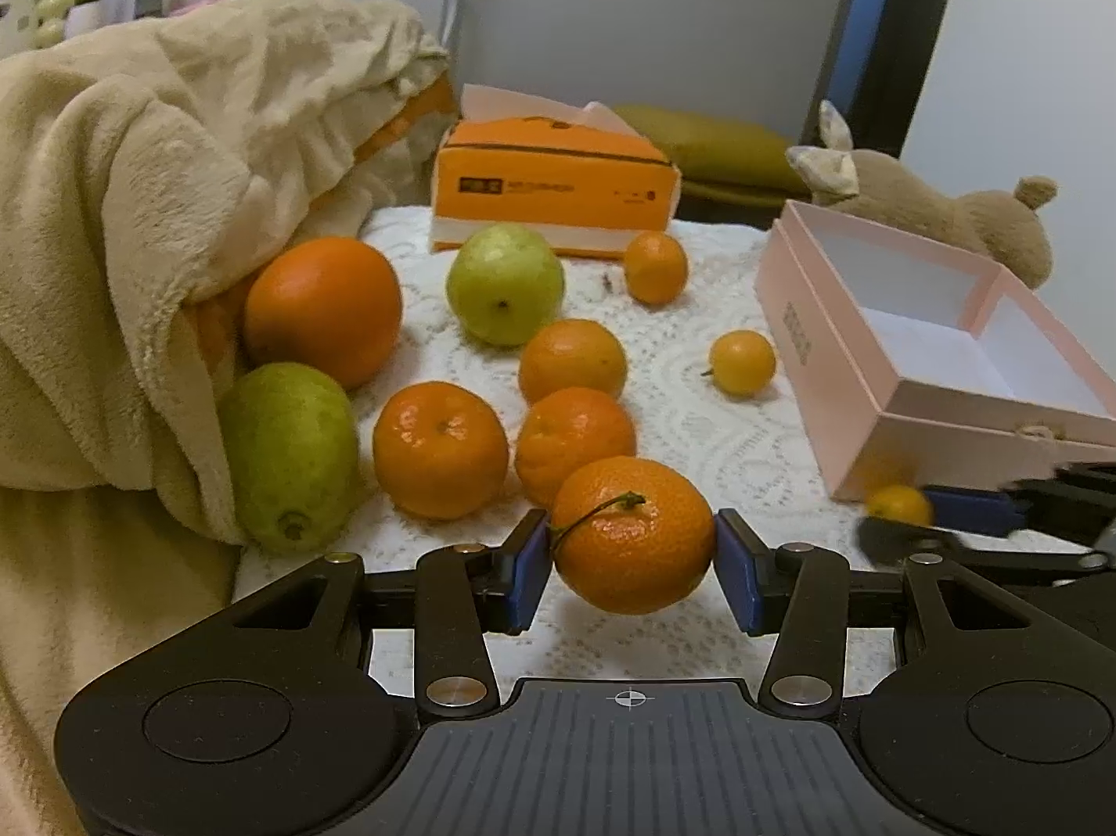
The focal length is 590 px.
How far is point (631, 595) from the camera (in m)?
0.12
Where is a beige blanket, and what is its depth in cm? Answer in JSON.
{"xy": [167, 155], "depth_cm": 11.3}
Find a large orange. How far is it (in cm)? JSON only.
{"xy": [323, 306], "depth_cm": 21.2}
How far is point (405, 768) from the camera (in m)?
0.05
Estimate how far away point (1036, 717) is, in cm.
4.6
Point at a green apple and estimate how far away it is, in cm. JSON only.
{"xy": [506, 281], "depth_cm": 26.4}
